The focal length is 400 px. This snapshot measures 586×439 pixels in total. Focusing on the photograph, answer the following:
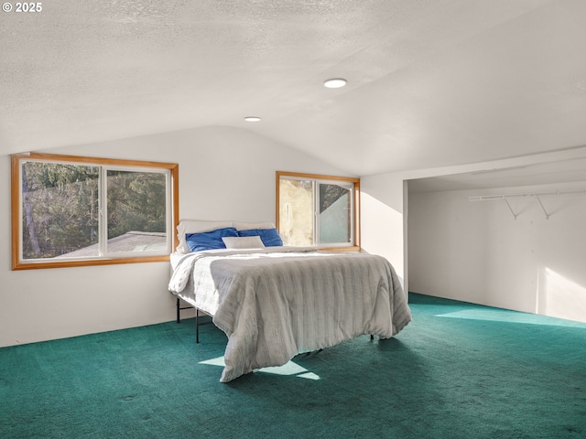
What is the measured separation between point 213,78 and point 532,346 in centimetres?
350

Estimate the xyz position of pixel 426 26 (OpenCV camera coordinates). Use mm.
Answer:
(723, -1045, 2168)

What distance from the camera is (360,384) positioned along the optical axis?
2773 mm

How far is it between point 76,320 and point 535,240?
17.5 feet

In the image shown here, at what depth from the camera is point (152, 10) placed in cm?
129

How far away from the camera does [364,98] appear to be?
3674mm

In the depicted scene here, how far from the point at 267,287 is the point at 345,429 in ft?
3.66

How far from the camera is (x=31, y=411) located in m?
2.41

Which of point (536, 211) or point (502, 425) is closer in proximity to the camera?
point (502, 425)

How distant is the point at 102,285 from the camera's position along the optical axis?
420 centimetres

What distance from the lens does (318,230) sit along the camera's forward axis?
605cm

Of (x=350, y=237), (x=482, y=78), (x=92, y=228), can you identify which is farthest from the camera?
(x=350, y=237)

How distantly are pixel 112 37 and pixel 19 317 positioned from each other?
3.42 metres

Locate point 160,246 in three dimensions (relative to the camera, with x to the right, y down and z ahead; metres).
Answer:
(-1.55, 0.32, 4.67)

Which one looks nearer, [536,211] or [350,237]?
[536,211]

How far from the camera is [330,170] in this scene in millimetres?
6023

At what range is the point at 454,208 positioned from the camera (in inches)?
232

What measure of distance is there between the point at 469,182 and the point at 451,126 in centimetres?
169

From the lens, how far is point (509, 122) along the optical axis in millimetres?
3574

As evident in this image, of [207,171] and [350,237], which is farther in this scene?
[350,237]

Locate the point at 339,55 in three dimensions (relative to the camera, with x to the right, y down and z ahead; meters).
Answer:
(0.27, -0.97, 2.36)

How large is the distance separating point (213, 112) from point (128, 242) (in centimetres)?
182

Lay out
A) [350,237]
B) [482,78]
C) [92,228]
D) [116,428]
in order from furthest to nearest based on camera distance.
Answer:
[350,237] > [92,228] > [482,78] > [116,428]
